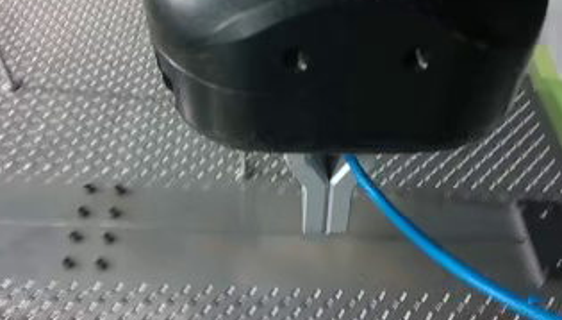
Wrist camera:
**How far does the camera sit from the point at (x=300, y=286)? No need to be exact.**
50cm

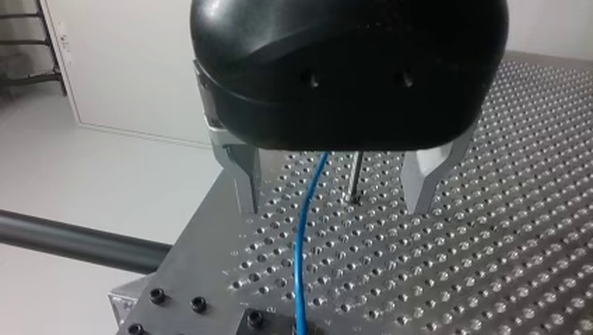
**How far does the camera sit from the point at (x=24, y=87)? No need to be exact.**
196cm

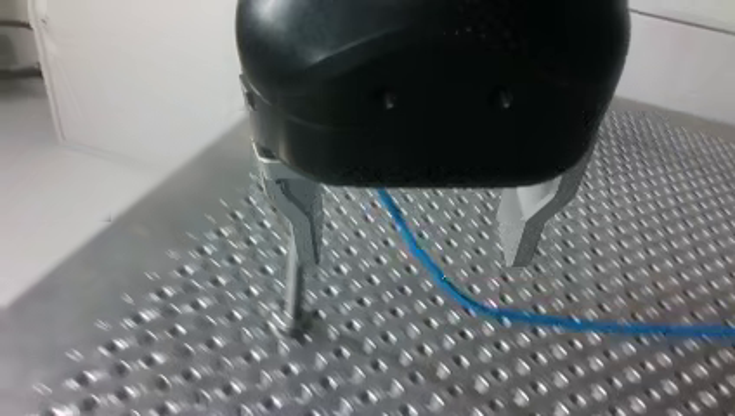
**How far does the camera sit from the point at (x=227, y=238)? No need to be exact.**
33cm

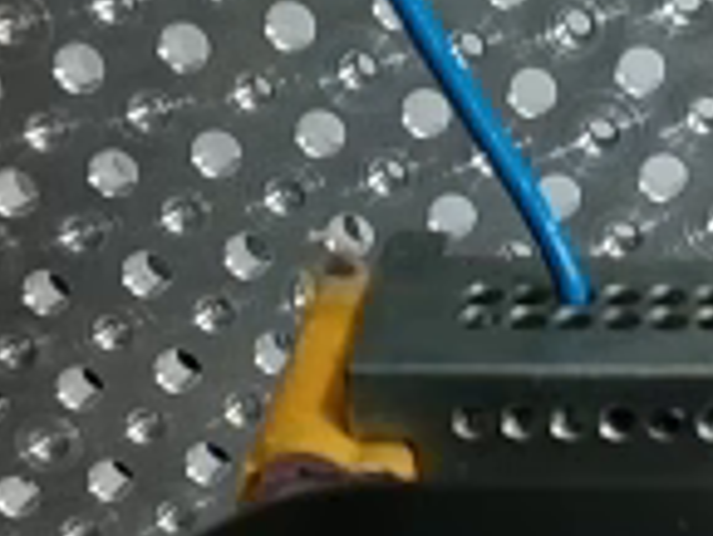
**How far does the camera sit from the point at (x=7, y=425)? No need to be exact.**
32cm

